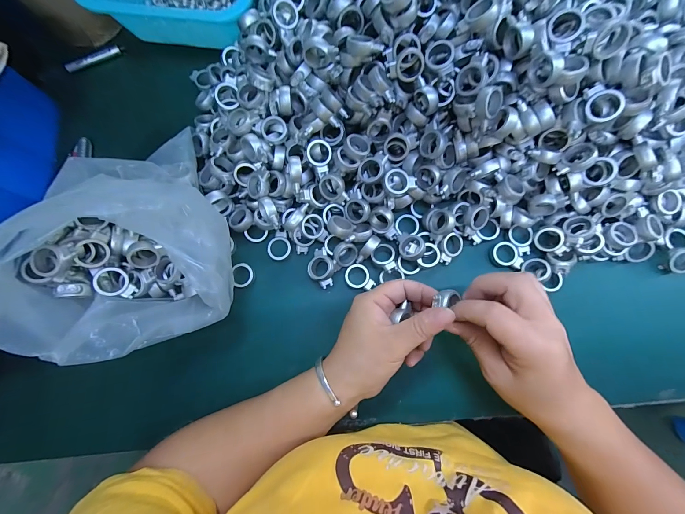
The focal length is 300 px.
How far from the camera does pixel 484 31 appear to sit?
0.848ft

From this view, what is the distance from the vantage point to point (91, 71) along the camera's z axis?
373mm

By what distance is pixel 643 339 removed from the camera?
12.28 inches

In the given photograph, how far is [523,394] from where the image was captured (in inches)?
8.60

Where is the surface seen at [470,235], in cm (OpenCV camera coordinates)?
(13.4, -2.3, 31.2)

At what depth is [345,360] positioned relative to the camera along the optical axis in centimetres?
24.2

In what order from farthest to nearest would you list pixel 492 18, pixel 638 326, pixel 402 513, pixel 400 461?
pixel 638 326 → pixel 492 18 → pixel 400 461 → pixel 402 513

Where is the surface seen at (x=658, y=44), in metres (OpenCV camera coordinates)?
(0.254, -0.171, 0.240)

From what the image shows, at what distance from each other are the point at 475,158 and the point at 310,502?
31.8cm

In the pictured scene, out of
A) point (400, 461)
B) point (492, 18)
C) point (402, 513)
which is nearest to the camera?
point (402, 513)

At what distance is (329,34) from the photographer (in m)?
0.276

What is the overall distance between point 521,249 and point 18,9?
599mm

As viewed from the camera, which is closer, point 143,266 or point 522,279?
point 522,279

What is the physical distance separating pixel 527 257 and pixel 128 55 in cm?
53.0

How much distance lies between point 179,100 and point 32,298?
29.5cm

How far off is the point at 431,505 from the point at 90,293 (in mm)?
311

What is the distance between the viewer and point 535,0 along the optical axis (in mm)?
258

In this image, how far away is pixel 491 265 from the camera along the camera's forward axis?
1.056 ft

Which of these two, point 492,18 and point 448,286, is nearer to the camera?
point 492,18

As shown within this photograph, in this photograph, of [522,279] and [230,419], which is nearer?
[522,279]

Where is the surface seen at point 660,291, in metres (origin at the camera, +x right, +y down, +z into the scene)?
(0.336, 0.036, 0.315)

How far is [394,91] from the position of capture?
0.929 ft

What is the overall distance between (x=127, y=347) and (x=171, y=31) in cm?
33.7
